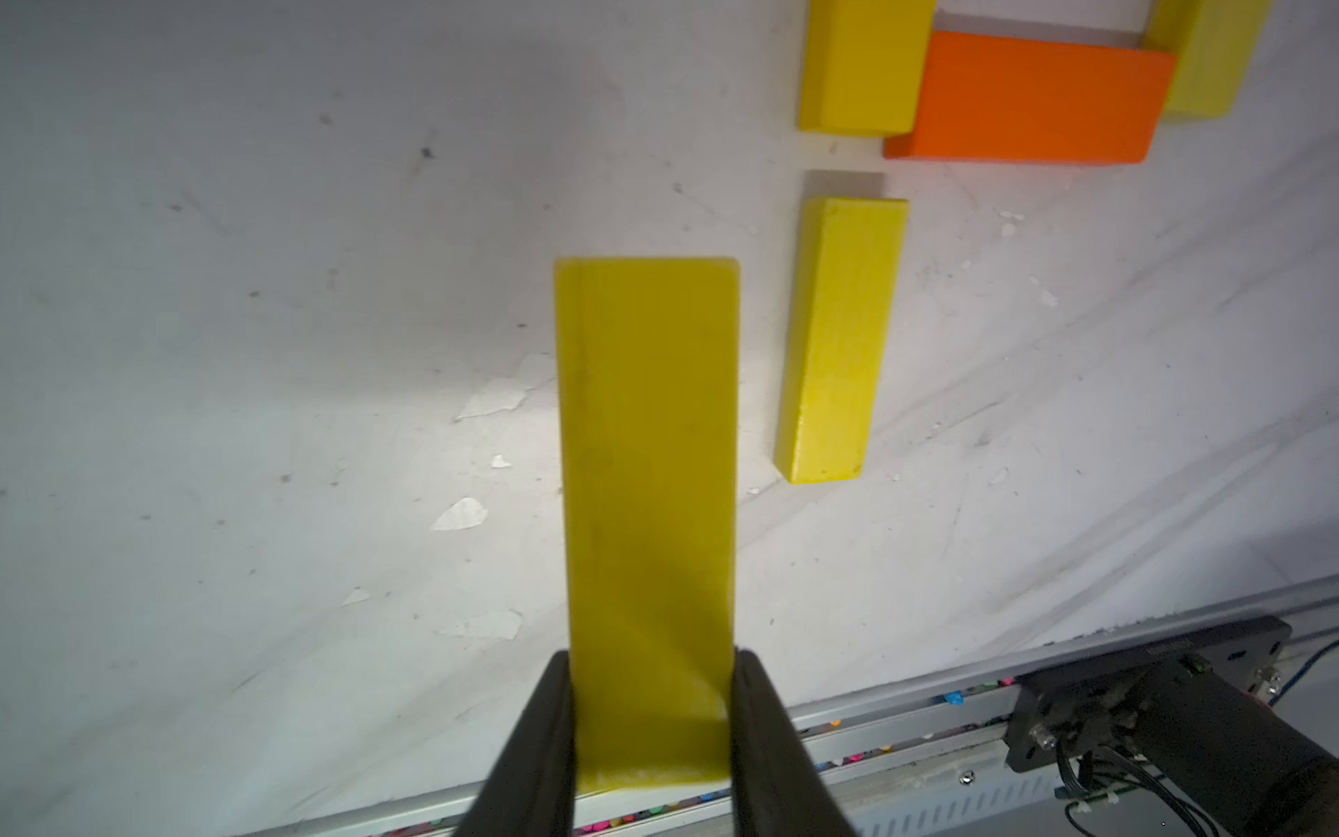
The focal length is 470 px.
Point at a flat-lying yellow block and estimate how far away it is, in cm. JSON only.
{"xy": [867, 44], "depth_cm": 12.7}
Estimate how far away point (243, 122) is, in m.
0.12
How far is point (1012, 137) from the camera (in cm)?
14.3
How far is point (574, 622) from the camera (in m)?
0.08
